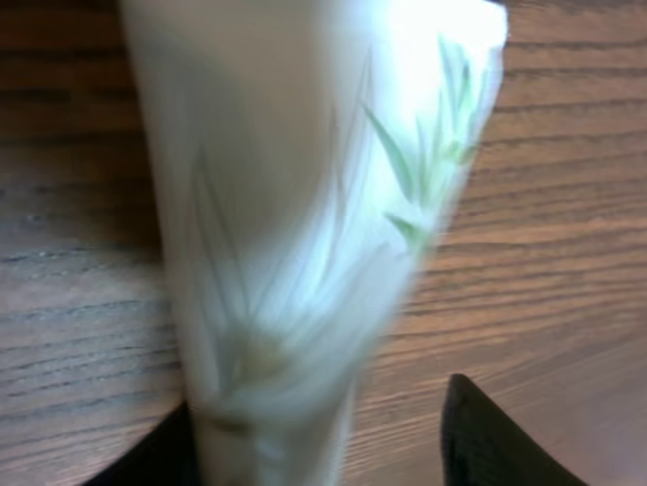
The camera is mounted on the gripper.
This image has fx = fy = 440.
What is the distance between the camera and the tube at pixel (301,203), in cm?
about 10.0cm

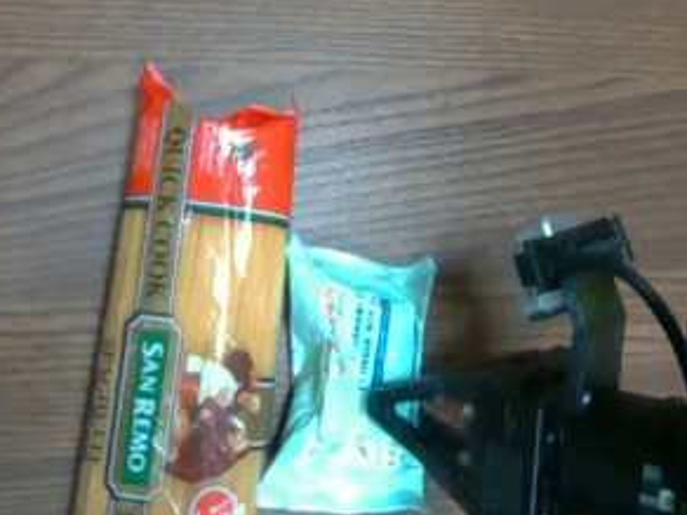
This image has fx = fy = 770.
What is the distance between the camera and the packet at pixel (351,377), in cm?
about 36.9cm

